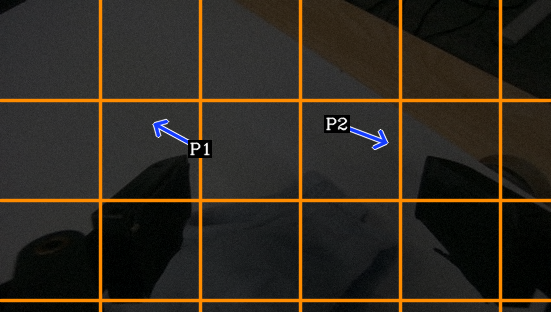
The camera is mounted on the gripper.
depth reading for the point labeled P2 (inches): 8.3
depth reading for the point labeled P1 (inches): 9.7
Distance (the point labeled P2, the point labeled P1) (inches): 7.6
